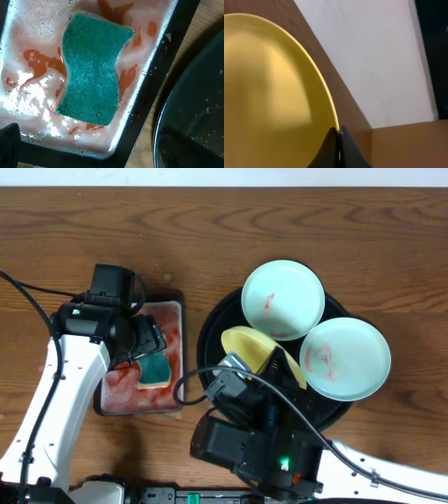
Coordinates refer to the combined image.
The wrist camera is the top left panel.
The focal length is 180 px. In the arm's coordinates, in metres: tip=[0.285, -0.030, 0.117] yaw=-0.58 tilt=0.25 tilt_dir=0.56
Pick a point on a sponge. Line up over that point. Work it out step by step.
Sponge: pixel (93, 74)
Spot straight below the gripper: (79, 84)
Offset right in the image: about 0.015 m
Offset up in the image: about 0.011 m
Image right, in the arm's axes = (cos(yaw), sin(yaw)) = (cos(-0.58), sin(-0.58)) = (0.836, -0.548)
Image up, in the arm's axes = (-sin(yaw), cos(yaw)) = (0.548, 0.836)
Move = offset right * image right + offset up * image up = 0.015 * (0.836, -0.548) + 0.011 * (0.548, 0.836) = (0.019, 0.001) m
New position = tip + move = (0.285, -0.030) + (0.019, 0.001) = (0.304, -0.029) m
Distance to move = sqrt(0.019^2 + 0.001^2) = 0.019 m
Already lined up (within 0.02 m)? 0.019 < 0.02, so yes
